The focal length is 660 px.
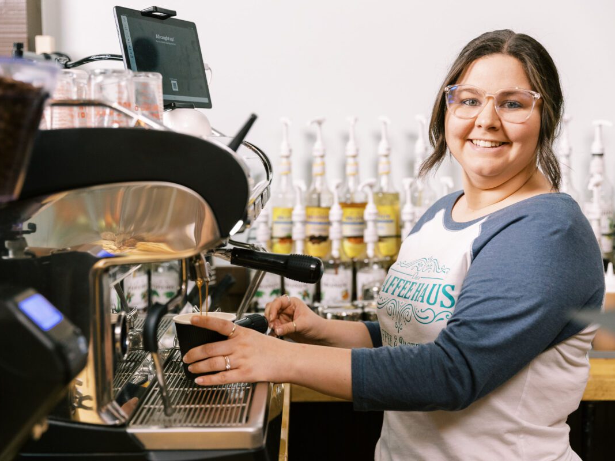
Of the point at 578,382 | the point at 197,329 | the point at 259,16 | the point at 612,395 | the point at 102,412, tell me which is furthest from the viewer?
the point at 259,16

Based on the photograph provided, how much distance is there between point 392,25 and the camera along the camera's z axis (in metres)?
2.08

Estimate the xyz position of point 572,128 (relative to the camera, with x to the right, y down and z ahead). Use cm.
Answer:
(85, -33, 214)

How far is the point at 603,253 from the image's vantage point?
2.03m

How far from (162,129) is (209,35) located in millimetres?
1423

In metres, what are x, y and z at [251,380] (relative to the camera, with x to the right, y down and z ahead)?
(-0.08, 0.20, 0.89)

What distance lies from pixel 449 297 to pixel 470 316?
14cm

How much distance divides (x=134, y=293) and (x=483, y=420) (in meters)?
1.02

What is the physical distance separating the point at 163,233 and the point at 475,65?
0.70 m

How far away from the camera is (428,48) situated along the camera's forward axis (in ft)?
6.86

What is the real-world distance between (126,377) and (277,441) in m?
0.25

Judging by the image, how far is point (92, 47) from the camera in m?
2.01

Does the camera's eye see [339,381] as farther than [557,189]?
No

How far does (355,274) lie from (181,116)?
1.05 metres

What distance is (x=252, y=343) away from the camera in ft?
3.01

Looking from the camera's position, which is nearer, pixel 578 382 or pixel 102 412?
pixel 102 412

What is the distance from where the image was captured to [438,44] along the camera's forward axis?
209 cm

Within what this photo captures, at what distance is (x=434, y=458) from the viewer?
3.71 feet

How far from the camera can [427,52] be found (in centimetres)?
209

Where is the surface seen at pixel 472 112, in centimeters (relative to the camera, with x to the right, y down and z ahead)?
(29, -21, 117)

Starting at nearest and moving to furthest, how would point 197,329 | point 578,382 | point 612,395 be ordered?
point 197,329, point 578,382, point 612,395

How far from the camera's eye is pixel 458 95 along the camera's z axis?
120 cm

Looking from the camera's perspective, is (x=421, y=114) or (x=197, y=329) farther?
(x=421, y=114)
